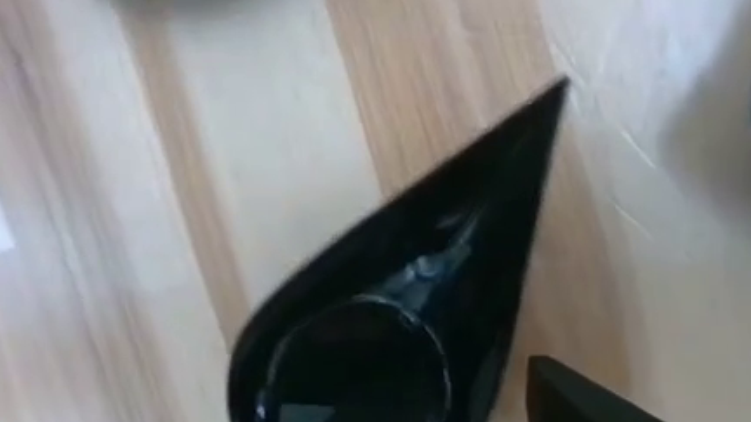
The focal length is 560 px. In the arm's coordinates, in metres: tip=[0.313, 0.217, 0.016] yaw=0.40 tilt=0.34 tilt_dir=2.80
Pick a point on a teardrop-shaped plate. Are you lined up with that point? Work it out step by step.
Teardrop-shaped plate: at (379, 332)
Going straight down, the gripper lands at: (475, 376)
Gap right in the image ≈ -0.017 m
Gap up in the image ≈ 0.009 m
Image right, in the arm's axes = (cos(yaw), sin(yaw)) = (cos(0.40), sin(0.40)) = (0.921, 0.389)
Image up, in the arm's axes = (-sin(yaw), cos(yaw)) = (-0.389, 0.921)
Move = gap right × image right + gap up × image up = -0.017 × (0.921, 0.389) + 0.009 × (-0.389, 0.921) = (-0.019, 0.002) m
Goal = tip + move = (0.313, 0.217) + (-0.019, 0.002) = (0.294, 0.219) m
Length of the move = √((-0.019)² + 0.002²) = 0.019 m
Lined up (within 0.02 m)? 0.019 < 0.02, so yes
